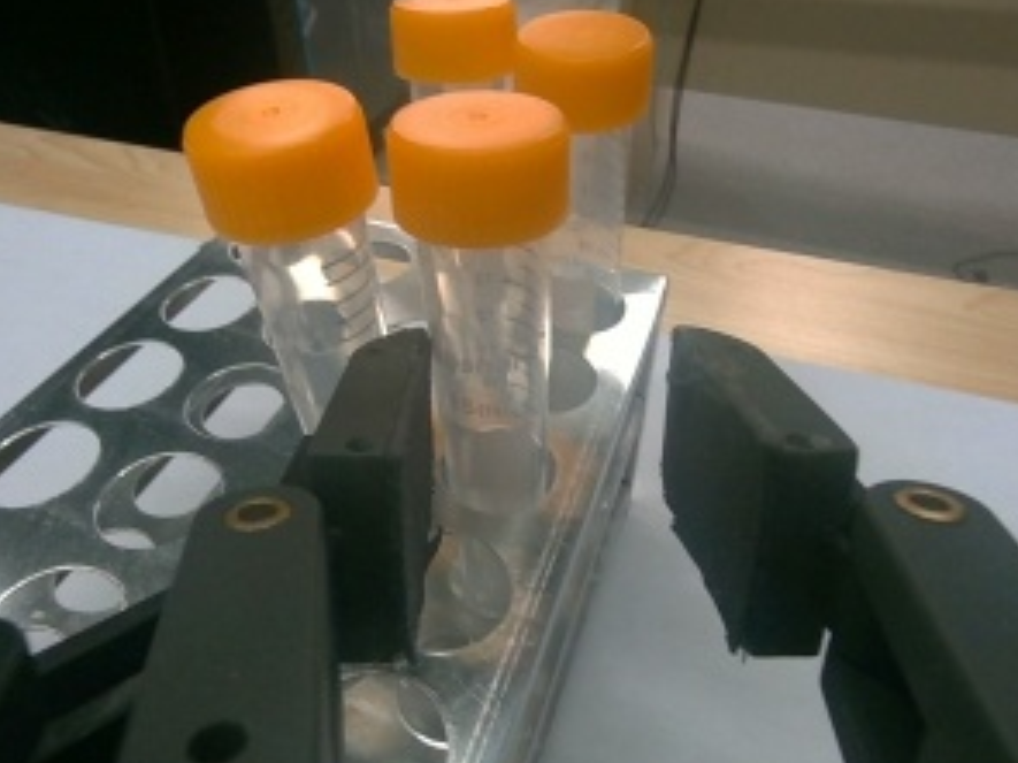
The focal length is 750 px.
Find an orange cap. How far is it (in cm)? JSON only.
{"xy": [274, 139], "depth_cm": 8.2}
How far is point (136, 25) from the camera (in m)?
1.173
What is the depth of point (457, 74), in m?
0.121
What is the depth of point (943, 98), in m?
1.176
